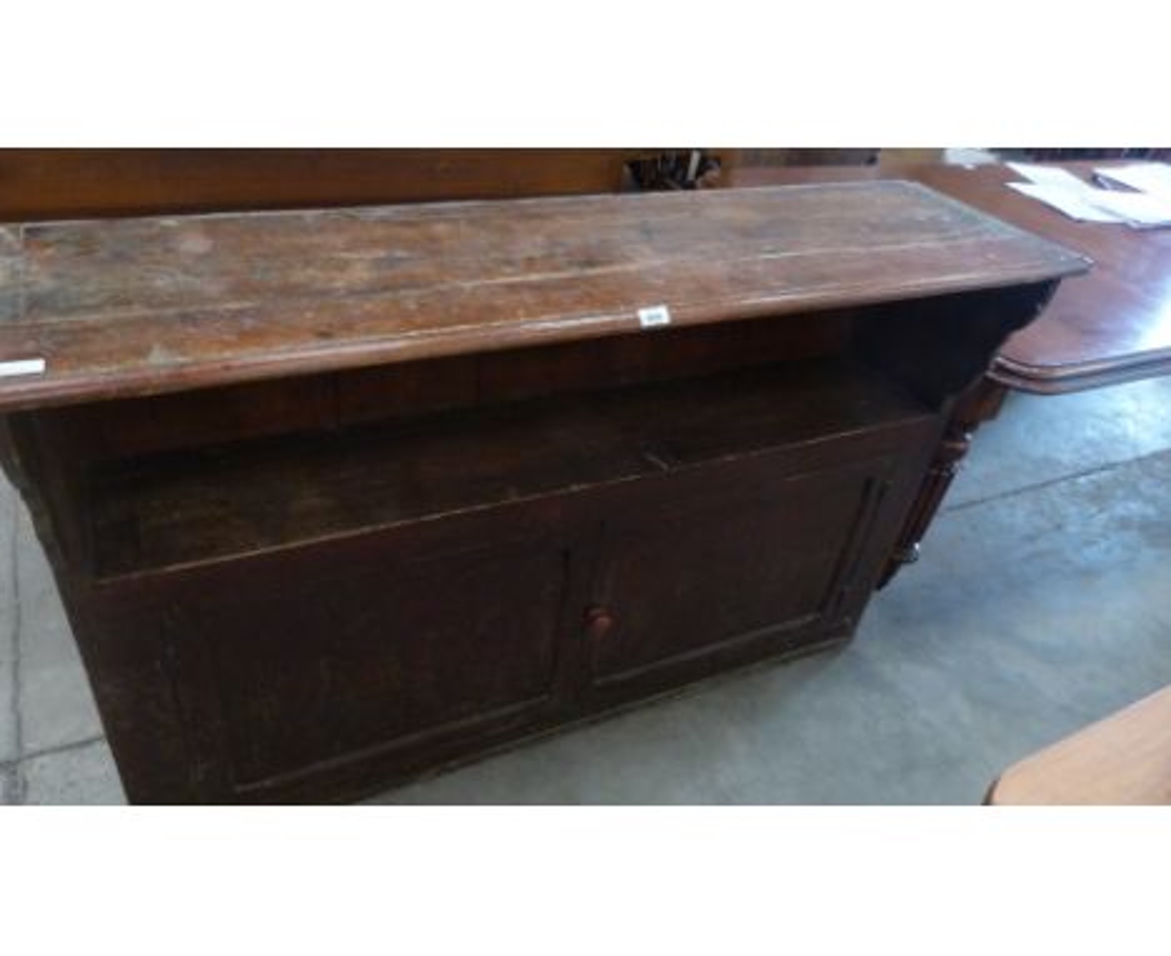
the turned table leg depth from viewpoint ... 7.1 ft
camera range to the paper on table near (1069,201) ... 8.8 ft
Distance (the door panel near (379,654), the paper on table near (1069,201)) ... 6.0 ft
estimated depth of pixel (168,376) ... 4.4 ft
depth to the door panel near (379,654) ... 5.9 ft
front-most of pixel (546,674), pixel (156,559) ... Pixel (156,559)
the wooden shelf depth from viewpoint ... 5.8 ft
